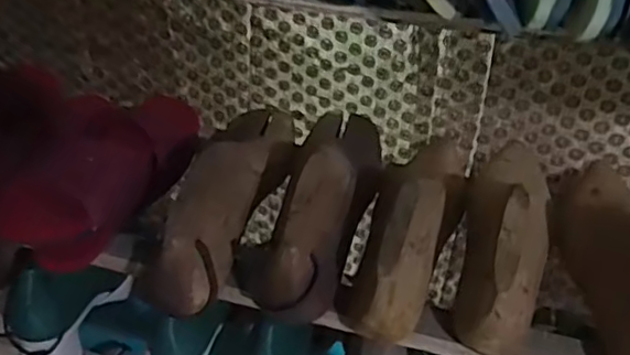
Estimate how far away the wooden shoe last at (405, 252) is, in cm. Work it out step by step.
Edge pixels: (439, 137), (381, 341)
Physical size ≈ 17.2 cm
Size in pixels = √((439 − 381)² + (341 − 137)²) = 212 px
Focal length ≈ 640 px
Distance = focal length × physical size ÷ size in pixels = 640 × 17.2 ÷ 212 = 51.9 cm
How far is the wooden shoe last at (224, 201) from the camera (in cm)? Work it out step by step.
Edge pixels: (273, 110), (158, 308)
Physical size ≈ 20.2 cm
Size in pixels = √((273 − 158)² + (308 − 110)²) = 229 px
Distance = focal length × physical size ÷ size in pixels = 640 × 20.2 ÷ 229 = 56.5 cm
